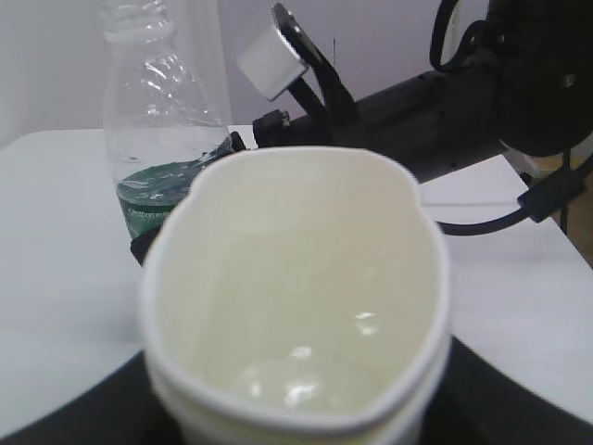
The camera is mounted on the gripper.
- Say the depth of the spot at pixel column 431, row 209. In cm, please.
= 38.2
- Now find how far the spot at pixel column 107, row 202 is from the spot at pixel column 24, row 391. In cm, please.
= 20.3
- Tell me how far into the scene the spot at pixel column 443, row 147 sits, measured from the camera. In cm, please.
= 22.9
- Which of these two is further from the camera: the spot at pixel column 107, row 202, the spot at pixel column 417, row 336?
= spot at pixel column 107, row 202
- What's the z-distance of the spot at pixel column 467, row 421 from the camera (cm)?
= 6.5
